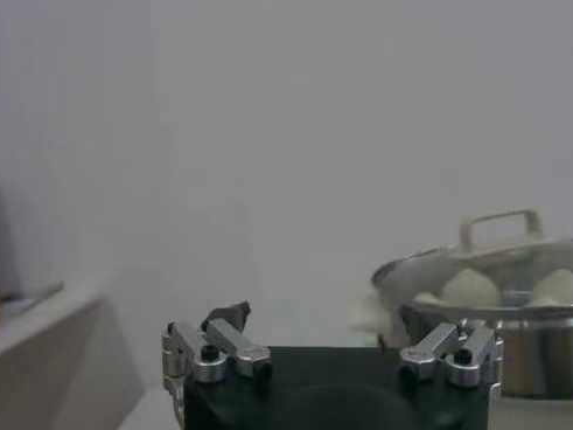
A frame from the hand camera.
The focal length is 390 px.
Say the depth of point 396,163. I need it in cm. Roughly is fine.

Approx. 71 cm

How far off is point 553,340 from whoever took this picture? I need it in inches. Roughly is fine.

Approx. 11 in

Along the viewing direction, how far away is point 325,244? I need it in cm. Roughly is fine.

Approx. 73 cm

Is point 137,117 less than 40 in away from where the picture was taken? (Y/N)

Y

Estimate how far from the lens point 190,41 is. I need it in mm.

Approx. 716 mm

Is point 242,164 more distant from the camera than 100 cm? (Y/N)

N

